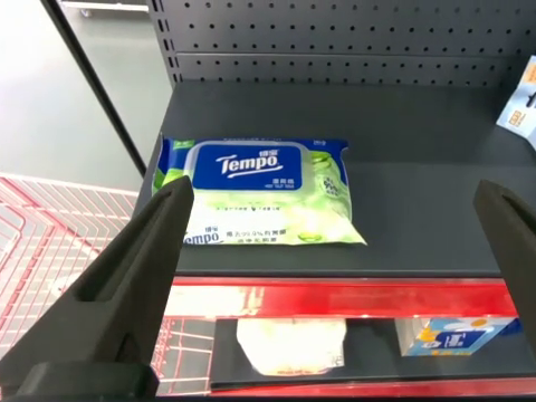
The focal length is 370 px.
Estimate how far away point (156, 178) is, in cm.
34.5
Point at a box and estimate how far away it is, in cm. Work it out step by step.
Position in the image: (432, 336)
Opposite edges: (398, 337), (495, 336)
Size in pixels = sqrt((495 - 398)**2 + (337 - 336)**2) = 97 px
Actual size ~ 15.6 cm
Depth = focal length * actual size / size in pixels = 370 * 15.6 / 97 = 59.5 cm
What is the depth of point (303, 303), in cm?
33.8
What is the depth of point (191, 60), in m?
0.477
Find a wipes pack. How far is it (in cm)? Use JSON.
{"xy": [270, 184], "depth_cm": 31.8}
